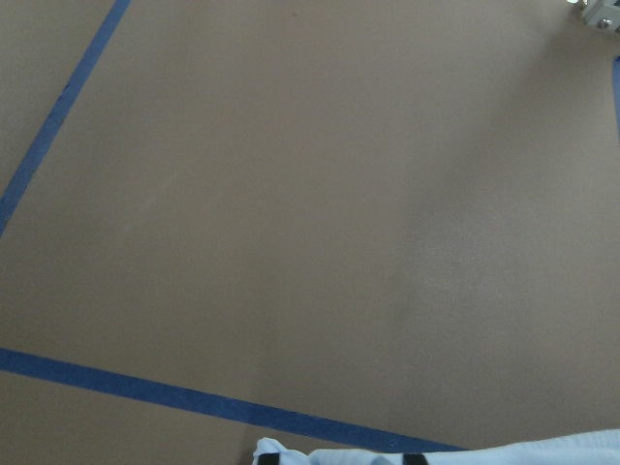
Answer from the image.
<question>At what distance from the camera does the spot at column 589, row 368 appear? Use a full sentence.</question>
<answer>The depth of the spot at column 589, row 368 is 26.6 centimeters.</answer>
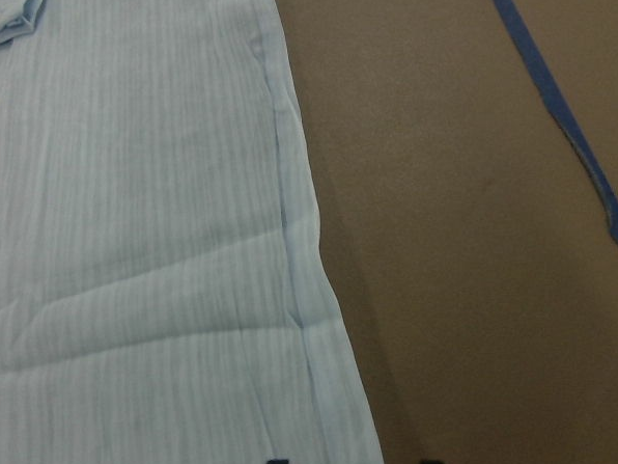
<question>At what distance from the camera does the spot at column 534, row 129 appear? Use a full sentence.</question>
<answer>The depth of the spot at column 534, row 129 is 21.8 centimeters.</answer>
